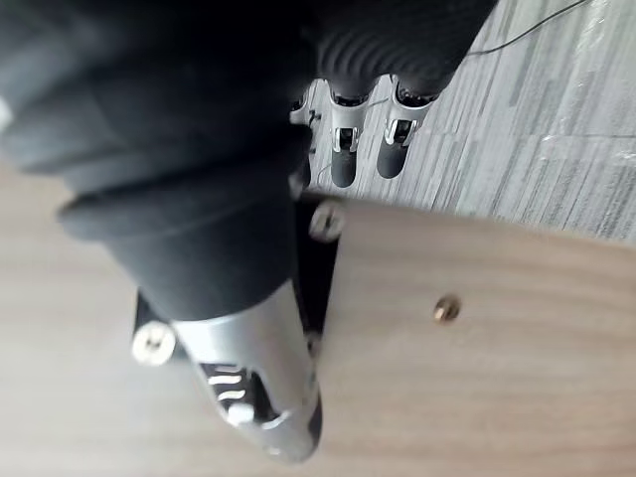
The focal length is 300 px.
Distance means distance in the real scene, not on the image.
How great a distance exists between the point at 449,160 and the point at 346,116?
101.2cm

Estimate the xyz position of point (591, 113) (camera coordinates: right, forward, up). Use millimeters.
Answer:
(645, 678, 311)

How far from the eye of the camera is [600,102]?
26.04 inches

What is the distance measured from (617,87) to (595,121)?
0.07m

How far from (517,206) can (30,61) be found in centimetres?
100.4

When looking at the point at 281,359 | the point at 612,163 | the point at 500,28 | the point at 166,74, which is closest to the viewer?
the point at 166,74

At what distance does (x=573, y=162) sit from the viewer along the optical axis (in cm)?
71.2

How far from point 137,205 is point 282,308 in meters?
0.03

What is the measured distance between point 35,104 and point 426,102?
0.423 ft

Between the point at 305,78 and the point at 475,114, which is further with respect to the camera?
the point at 475,114

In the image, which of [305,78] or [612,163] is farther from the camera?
[612,163]

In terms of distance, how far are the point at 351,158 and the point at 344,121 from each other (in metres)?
0.04

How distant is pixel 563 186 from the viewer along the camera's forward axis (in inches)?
28.78

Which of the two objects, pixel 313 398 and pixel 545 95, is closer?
pixel 313 398

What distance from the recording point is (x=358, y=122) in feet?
0.59

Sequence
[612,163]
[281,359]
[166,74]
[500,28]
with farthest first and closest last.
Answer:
[500,28], [612,163], [281,359], [166,74]

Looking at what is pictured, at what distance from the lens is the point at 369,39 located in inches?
2.47

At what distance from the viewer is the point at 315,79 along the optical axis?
66mm

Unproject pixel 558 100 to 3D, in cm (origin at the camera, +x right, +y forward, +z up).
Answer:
(61.9, 74.0, 36.9)

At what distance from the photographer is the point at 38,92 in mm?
42

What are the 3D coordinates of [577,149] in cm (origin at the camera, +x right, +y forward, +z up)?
(63.4, 70.6, 23.7)

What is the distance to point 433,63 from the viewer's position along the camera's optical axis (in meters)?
0.07

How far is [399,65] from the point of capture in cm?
7.1
